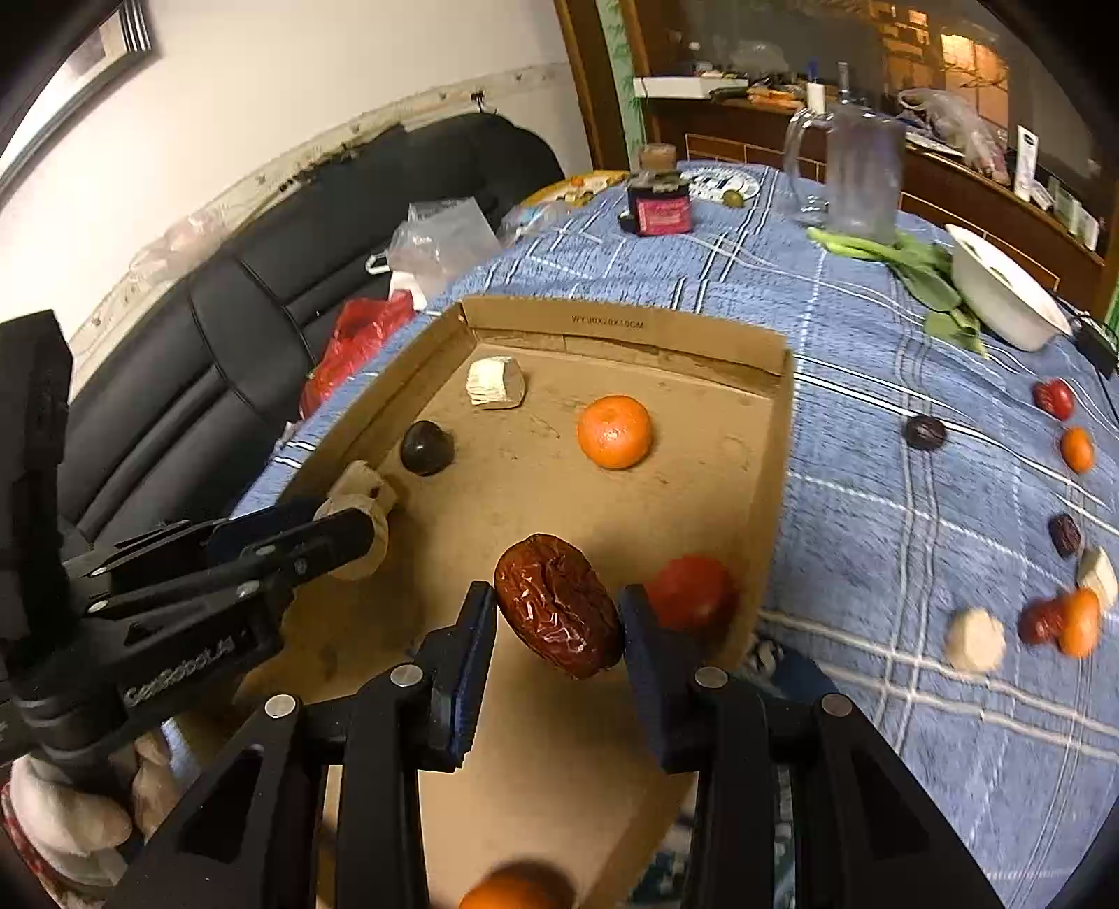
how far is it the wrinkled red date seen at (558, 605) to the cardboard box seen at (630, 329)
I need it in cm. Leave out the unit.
16.5
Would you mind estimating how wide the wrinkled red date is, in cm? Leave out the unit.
2.7
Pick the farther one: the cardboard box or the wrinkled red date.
cardboard box
